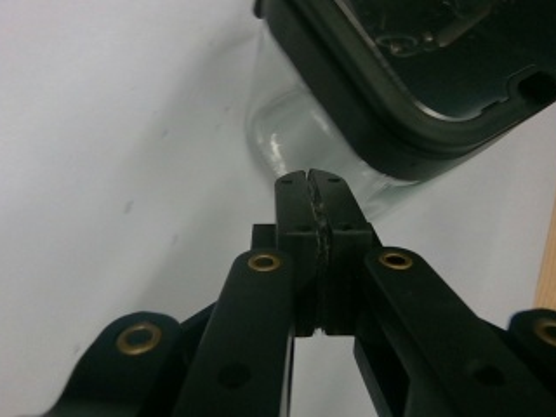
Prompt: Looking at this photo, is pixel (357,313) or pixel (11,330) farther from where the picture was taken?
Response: pixel (11,330)

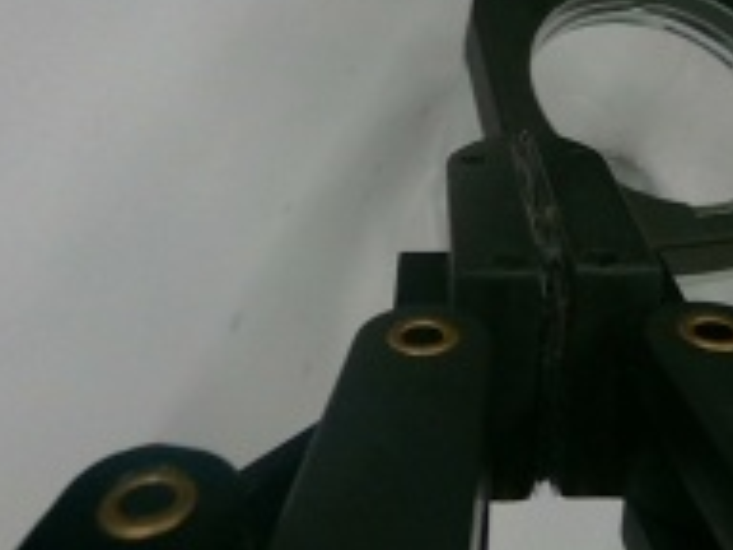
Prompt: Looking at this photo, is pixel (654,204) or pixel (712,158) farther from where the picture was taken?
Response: pixel (712,158)

